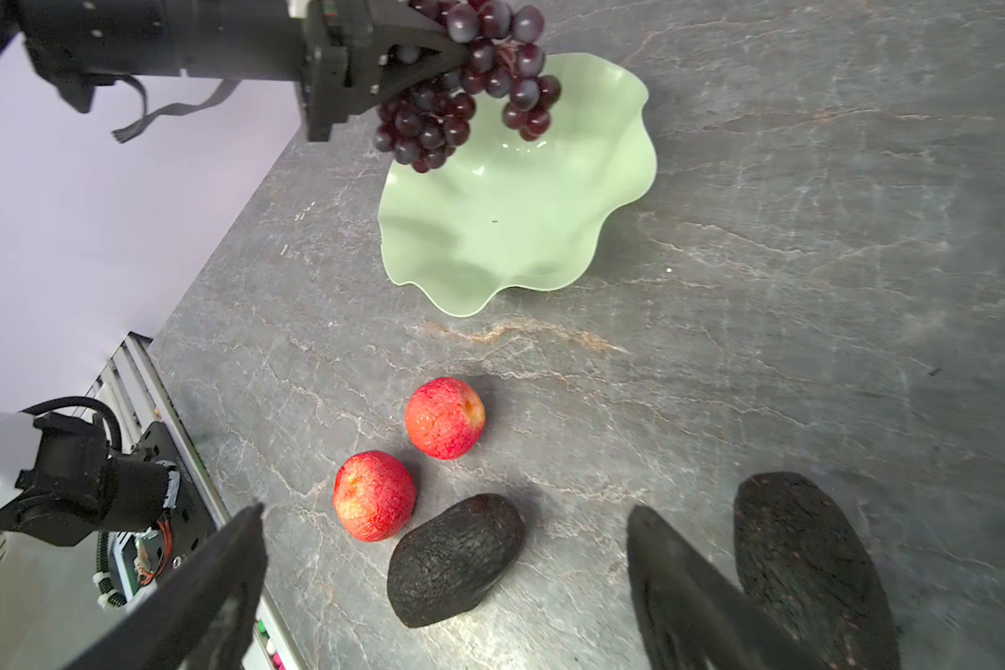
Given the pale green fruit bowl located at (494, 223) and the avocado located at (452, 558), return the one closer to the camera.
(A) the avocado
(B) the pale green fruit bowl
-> A
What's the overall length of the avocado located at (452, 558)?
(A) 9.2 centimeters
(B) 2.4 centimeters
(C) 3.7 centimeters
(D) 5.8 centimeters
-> A
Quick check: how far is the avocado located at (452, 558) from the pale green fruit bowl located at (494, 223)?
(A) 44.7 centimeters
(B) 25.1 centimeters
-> B
